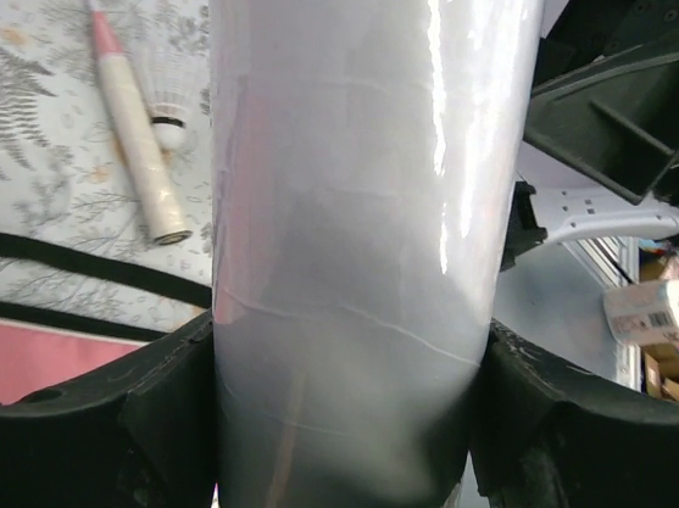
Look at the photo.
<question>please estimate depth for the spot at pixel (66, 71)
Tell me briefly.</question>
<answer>The distance from the camera to the spot at pixel (66, 71) is 383 millimeters.</answer>
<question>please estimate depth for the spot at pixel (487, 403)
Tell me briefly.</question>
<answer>The distance from the camera to the spot at pixel (487, 403) is 106 millimeters.</answer>
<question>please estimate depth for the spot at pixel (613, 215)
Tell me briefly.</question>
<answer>The distance from the camera to the spot at pixel (613, 215) is 473 millimeters.</answer>
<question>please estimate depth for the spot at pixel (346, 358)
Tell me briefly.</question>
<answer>The distance from the camera to the spot at pixel (346, 358) is 84 millimeters.</answer>
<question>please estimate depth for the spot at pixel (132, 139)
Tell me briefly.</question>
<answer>The distance from the camera to the spot at pixel (132, 139) is 379 millimeters.</answer>
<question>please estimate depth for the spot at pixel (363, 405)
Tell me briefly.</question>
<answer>The distance from the camera to the spot at pixel (363, 405) is 87 millimeters.</answer>
